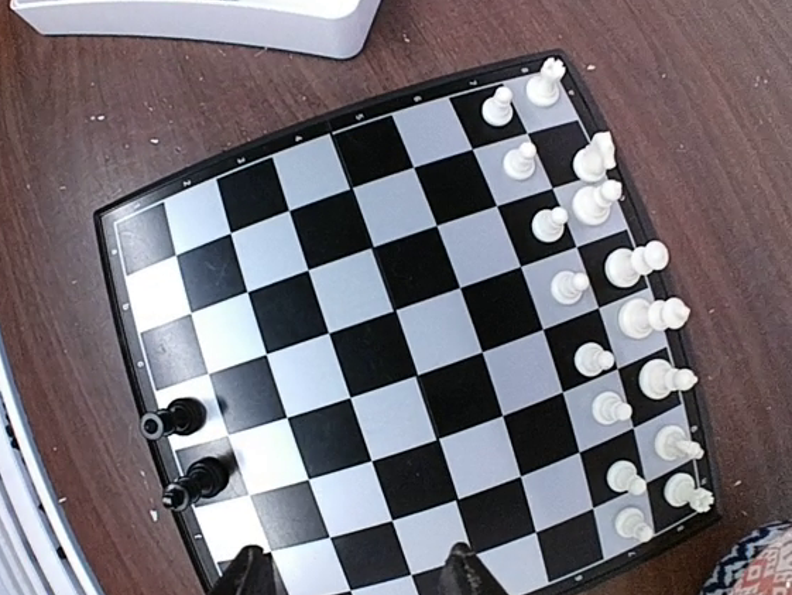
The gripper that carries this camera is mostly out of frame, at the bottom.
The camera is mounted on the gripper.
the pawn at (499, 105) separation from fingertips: 20.7 centimetres
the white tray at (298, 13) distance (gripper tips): 24.1 centimetres
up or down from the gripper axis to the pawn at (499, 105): up
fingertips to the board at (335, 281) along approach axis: 14.9 centimetres
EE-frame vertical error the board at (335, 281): up: 0.9 centimetres
